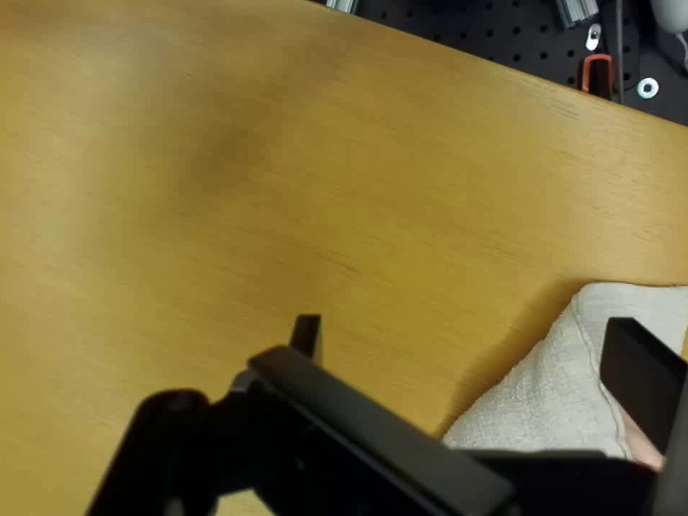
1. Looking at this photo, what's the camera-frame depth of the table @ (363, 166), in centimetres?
45.0 centimetres.
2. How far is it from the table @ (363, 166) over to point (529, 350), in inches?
8.4 inches.
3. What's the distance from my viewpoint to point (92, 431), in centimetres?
52.8 centimetres.
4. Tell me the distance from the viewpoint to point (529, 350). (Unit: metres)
0.450 metres.
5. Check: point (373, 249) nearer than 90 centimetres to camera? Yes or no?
Yes.
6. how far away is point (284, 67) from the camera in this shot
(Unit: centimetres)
44.8 centimetres.
